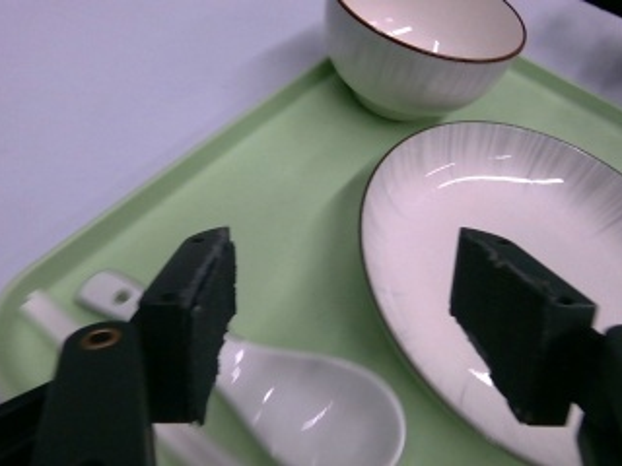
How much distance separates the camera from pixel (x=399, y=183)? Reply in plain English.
Looks like 9.1 inches.
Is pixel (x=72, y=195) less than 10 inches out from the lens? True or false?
true
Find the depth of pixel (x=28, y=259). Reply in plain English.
Depth: 7.1 inches.
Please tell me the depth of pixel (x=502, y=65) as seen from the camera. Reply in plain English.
About 8.6 inches.
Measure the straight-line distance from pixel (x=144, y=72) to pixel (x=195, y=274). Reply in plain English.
My estimate is 8.9 inches.
